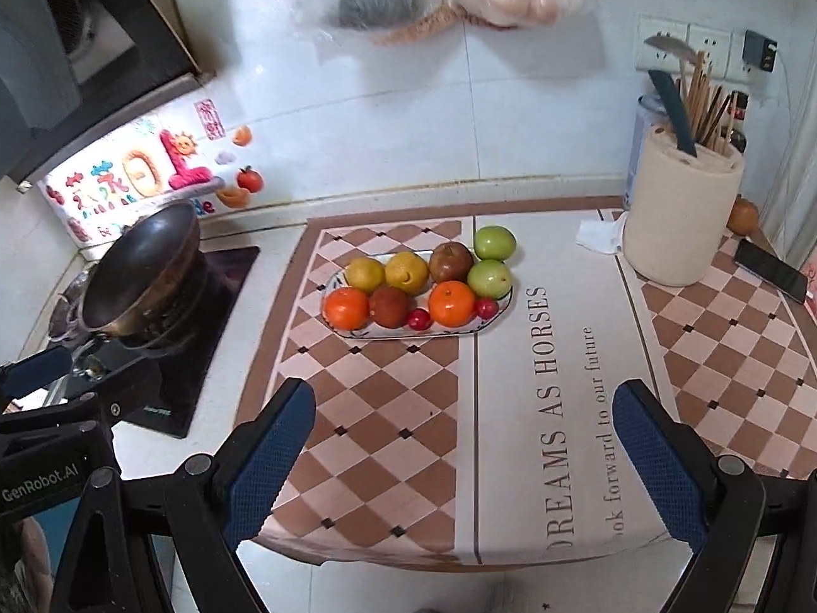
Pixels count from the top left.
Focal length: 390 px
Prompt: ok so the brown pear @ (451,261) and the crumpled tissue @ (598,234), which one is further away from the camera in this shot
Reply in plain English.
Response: Looking at the brown pear @ (451,261) and the crumpled tissue @ (598,234), the one further back is the crumpled tissue.

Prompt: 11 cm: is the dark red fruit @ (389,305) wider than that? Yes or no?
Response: no

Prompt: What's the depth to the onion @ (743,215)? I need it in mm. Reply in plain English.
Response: In this image, the depth of the onion @ (743,215) is roughly 563 mm.

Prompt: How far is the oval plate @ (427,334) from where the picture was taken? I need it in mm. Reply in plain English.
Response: The z-distance from the camera to the oval plate @ (427,334) is 513 mm.

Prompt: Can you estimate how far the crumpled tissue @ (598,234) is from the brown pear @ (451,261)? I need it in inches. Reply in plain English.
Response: The 3D distance between the brown pear @ (451,261) and the crumpled tissue @ (598,234) comes to 10.1 in.

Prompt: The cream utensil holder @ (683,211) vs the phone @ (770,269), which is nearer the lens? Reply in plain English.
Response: Depth-wise, of the cream utensil holder @ (683,211) and the phone @ (770,269), the nearer is the cream utensil holder.

